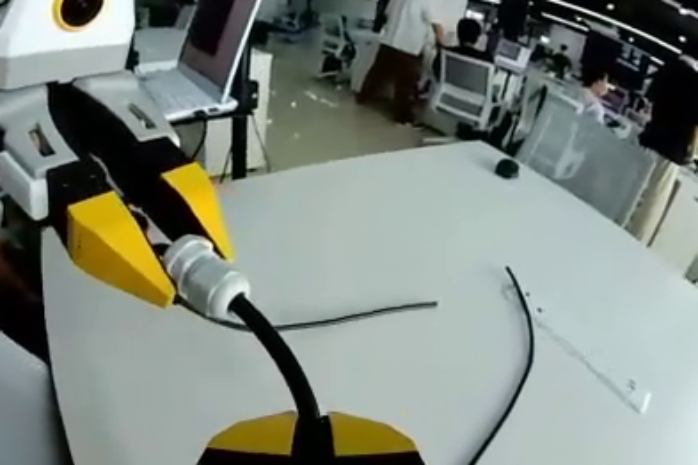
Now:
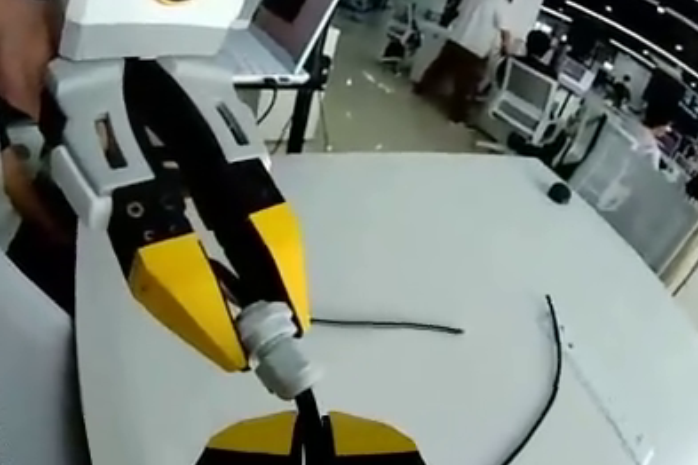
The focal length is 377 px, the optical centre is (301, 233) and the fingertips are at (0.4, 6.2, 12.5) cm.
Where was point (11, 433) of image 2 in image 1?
out of view
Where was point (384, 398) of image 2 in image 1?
[366, 390]
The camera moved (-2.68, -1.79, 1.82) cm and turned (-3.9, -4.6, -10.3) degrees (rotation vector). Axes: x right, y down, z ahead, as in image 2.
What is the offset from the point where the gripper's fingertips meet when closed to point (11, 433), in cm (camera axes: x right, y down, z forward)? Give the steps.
Same point in image 1: out of view, so can't triangulate
Depth ≈ 19.7 cm
Right of the camera ≈ -22.7 cm
Down from the camera ≈ 15.7 cm
From the fingertips = (right, down, depth) - fingertips = (-22.7, 15.7, 19.7) - (0.4, 6.2, 12.5) = (-23.1, 9.5, 7.2) cm
Between the fingers? no
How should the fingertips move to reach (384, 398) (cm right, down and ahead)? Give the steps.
Same point in image 1: (366, 390)
Lens distortion: too large to triangulate
Depth ≈ 34.5 cm
Right of the camera ≈ 8.2 cm
Down from the camera ≈ 16.5 cm
From the fingertips = (right, down, depth) - fingertips = (8.2, 16.5, 34.5) - (0.4, 6.2, 12.5) = (7.8, 10.3, 22.0) cm
Between the fingers? no
